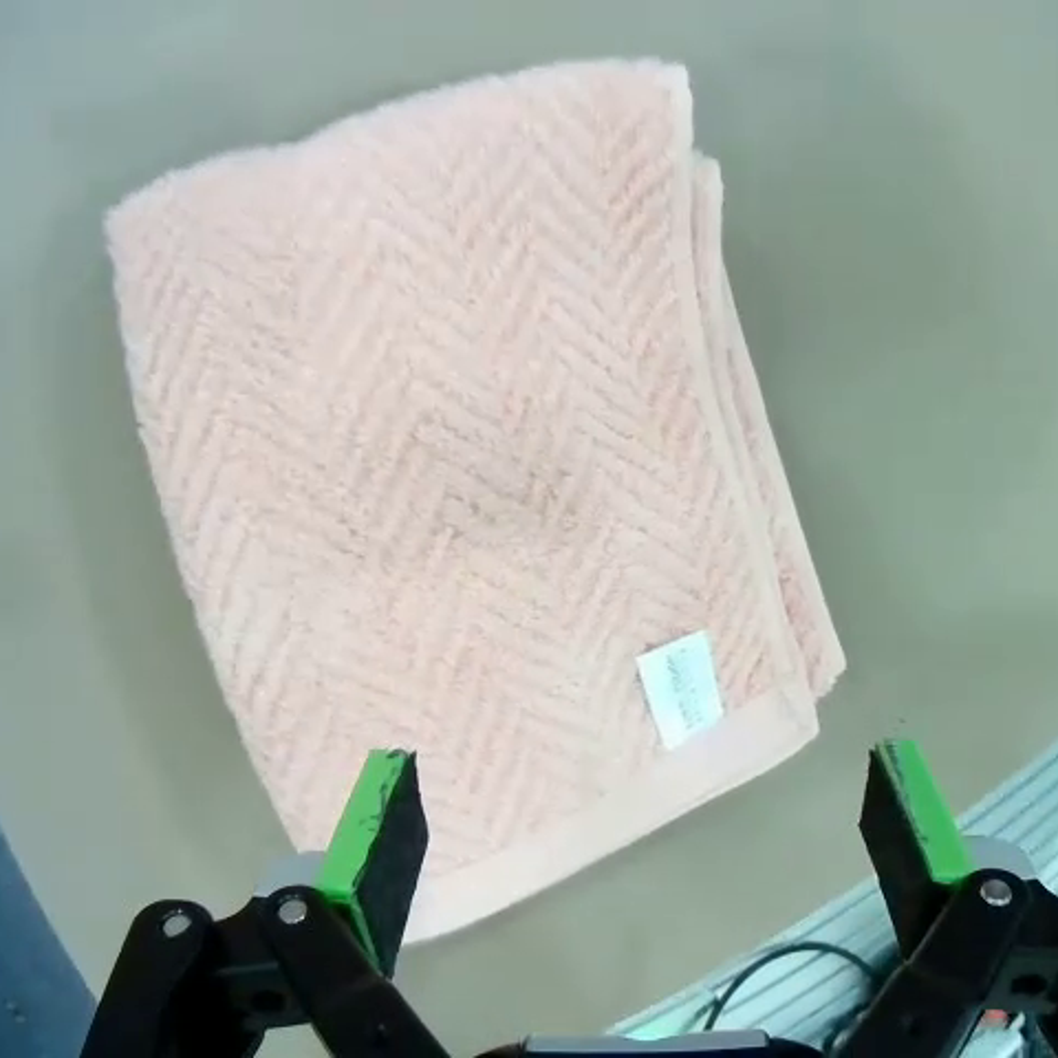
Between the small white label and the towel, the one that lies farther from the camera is the small white label.
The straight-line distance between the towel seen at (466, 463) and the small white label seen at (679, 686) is 4.1 inches.
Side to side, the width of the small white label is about 1.1 inches.
